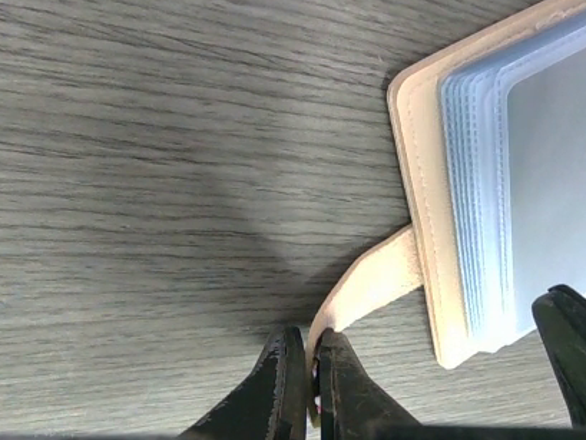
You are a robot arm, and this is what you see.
> What depth would a depth sensor at the camera report for the surface at (176, 225)?
12.1 cm
> What depth would a depth sensor at the camera report for the surface at (356, 245)?
14.3 cm
> What depth would a depth sensor at the camera report for the surface at (333, 152)?
12.7 cm
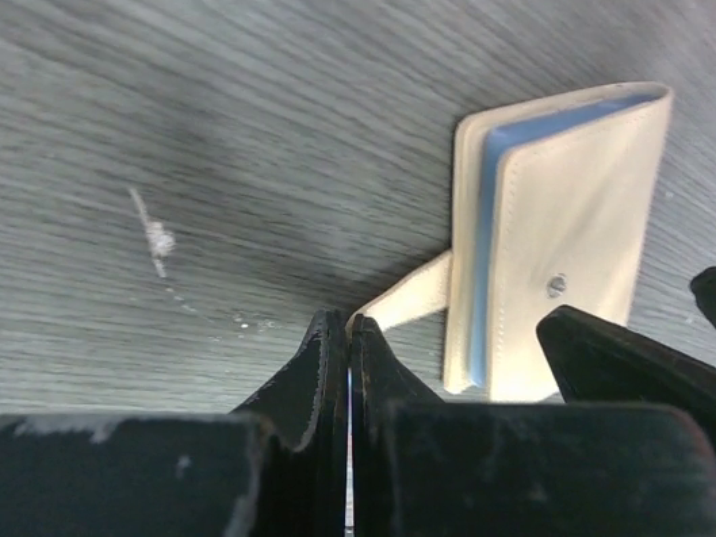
> What depth would a depth sensor at the camera report for the surface at (20, 238)?
11.1 cm
> What depth would a depth sensor at the camera report for the surface at (501, 341)?
16.9 cm
> What depth would a depth sensor at the camera report for the surface at (703, 302)?
18.8 cm
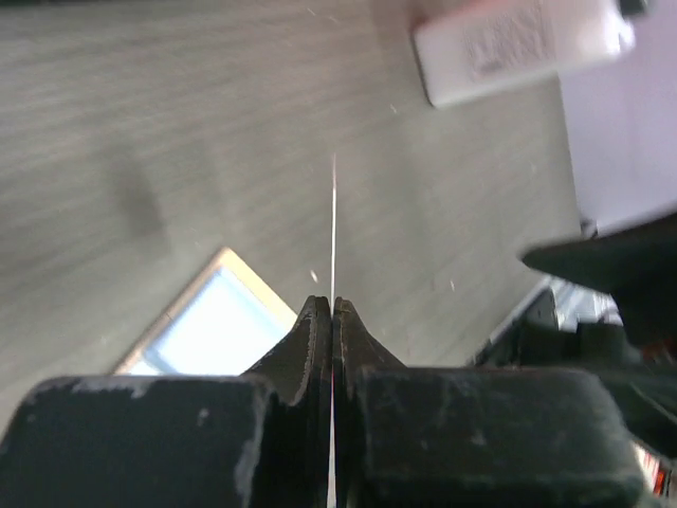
> What depth would a depth sensor at the camera report for the surface at (431, 57)?
38.2 cm
> What depth would a depth sensor at the camera report for the surface at (399, 308)?
39.4 cm
> What depth would a depth sensor at the camera report for the surface at (422, 220)?
41.1 cm
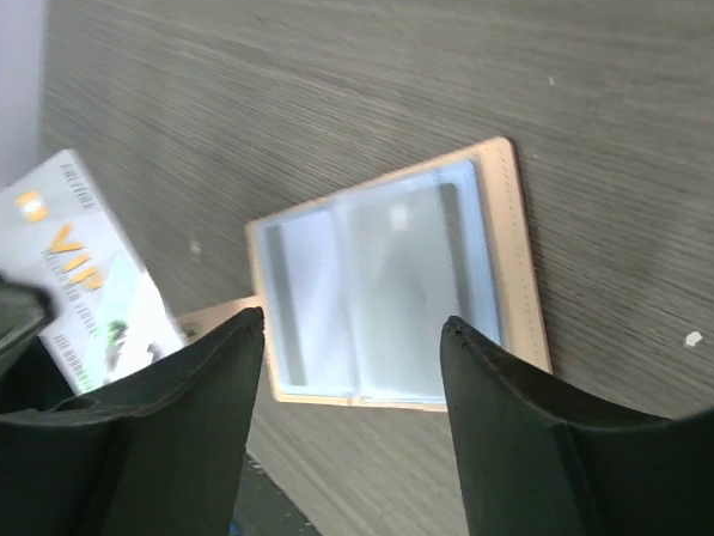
> What depth would a depth sensor at the camera report for the surface at (129, 300)?
17.3 cm
> What depth would a depth sensor at the camera report for the surface at (107, 273)?
17.2 cm
> What depth would a depth sensor at the camera report for the surface at (419, 274)?
19.3 cm
